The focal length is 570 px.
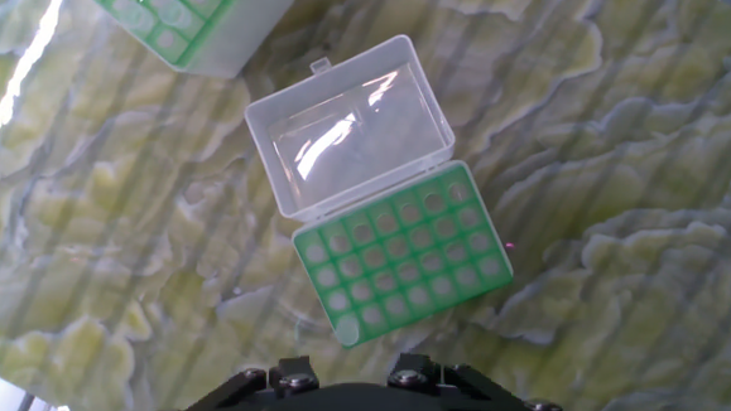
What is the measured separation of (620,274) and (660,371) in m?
0.096

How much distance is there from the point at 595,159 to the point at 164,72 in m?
0.376

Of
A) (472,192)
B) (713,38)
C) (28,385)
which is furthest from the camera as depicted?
(28,385)

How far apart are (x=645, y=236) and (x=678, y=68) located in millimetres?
142

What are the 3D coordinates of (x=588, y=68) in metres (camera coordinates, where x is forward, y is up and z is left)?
(0.478, 0.114, -0.186)

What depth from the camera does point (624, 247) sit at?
497 mm

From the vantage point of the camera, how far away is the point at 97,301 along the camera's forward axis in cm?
52.4

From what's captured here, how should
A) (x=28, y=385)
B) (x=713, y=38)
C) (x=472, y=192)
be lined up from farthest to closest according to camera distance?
(x=28, y=385)
(x=713, y=38)
(x=472, y=192)

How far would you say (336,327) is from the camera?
379 mm

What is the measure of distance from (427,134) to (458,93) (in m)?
0.043

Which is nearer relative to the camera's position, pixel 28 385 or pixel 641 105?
pixel 641 105

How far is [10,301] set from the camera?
52.7 centimetres

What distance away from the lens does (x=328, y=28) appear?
482 mm

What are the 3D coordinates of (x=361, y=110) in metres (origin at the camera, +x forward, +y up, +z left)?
(0.487, 0.081, 0.003)

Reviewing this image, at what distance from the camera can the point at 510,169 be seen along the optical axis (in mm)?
491

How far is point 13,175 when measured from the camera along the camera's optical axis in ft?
1.673

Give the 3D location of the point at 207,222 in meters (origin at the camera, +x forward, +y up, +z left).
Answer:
(0.510, -0.015, 0.141)

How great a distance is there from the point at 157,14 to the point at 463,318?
346mm

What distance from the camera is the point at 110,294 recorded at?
522 millimetres

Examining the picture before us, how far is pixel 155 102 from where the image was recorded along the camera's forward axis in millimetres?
496

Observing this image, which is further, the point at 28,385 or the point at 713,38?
the point at 28,385

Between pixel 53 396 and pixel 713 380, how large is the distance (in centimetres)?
60.3
